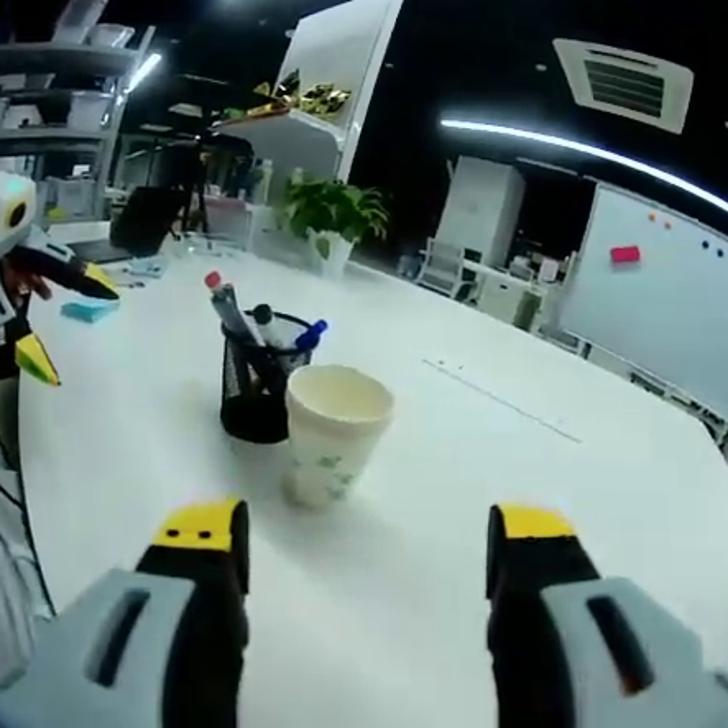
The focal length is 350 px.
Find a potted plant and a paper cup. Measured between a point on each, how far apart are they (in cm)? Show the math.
Potted plant: pixel (332, 216), depth ≈ 96.4 cm
Paper cup: pixel (317, 480), depth ≈ 22.5 cm
Gap across the image ≈ 46.7 cm
Depth gap = 96.4 − 22.5 = 73.9 cm
Total distance = √(gap across the image² + depth gap²) = √(46.7² + 73.9²) = 87.4 cm
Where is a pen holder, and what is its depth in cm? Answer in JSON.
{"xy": [255, 372], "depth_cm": 26.9}
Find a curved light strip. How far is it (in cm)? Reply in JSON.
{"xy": [538, 135], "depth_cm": 321.2}
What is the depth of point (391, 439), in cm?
35.7
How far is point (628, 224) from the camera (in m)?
0.94
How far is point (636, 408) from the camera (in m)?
0.65
